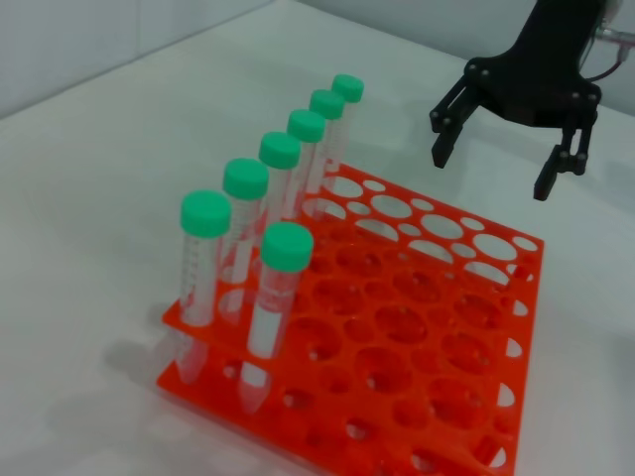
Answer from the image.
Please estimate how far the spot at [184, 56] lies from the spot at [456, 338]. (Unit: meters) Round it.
around 0.47 meters
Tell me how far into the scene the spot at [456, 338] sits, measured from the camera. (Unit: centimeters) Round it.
around 32 centimeters
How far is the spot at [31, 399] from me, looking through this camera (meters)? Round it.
around 0.30 meters
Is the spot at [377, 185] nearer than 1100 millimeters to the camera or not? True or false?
true
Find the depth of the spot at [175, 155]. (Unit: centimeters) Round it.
around 50 centimeters
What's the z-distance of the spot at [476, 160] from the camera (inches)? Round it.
around 24 inches
